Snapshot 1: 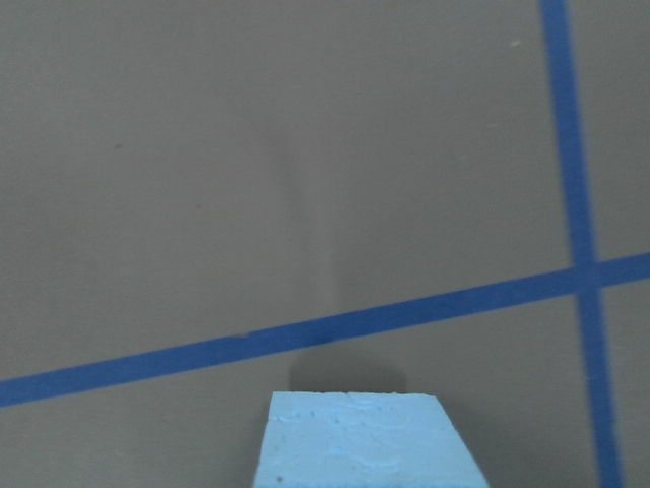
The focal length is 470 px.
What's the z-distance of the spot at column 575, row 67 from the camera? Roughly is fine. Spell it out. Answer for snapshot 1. Seven inches.
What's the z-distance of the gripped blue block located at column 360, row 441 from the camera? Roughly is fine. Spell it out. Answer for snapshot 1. Six inches.
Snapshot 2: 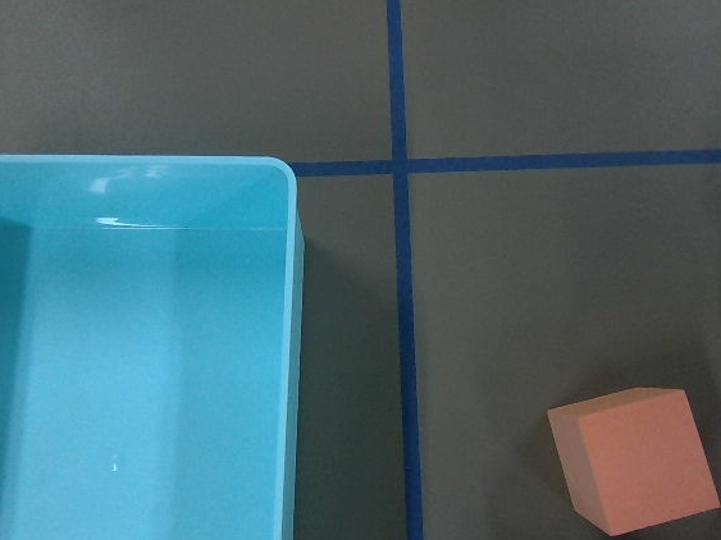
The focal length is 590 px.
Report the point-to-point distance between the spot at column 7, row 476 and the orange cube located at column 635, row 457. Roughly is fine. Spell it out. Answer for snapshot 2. Fourteen inches.
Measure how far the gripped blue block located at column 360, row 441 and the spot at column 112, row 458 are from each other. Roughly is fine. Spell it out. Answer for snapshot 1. Four inches.
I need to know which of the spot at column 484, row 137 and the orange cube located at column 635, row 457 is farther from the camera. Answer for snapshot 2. The spot at column 484, row 137.
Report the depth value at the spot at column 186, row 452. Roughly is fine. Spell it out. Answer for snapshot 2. Fourteen inches.
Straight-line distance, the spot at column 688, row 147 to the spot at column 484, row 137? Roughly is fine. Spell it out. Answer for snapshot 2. Five inches.
